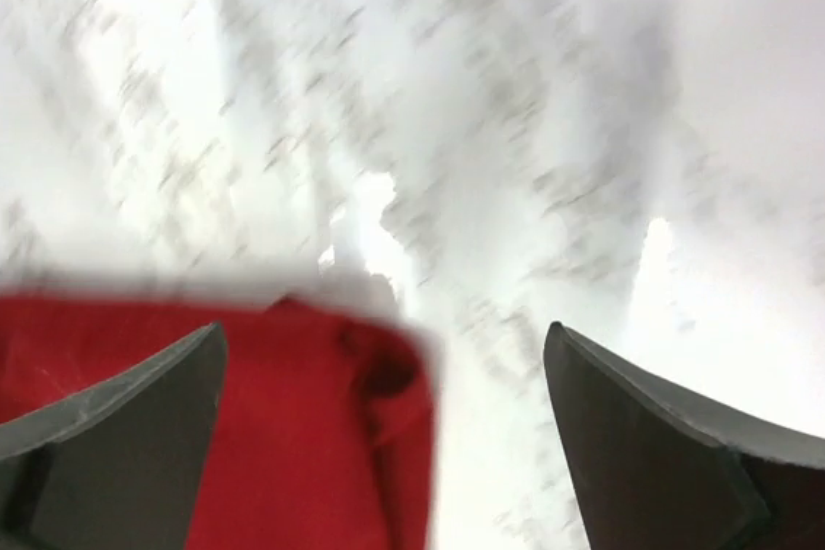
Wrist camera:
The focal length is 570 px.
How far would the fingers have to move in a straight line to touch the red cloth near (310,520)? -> 13.5cm.
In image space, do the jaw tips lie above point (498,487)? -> Yes.
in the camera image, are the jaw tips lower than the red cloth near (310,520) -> No.
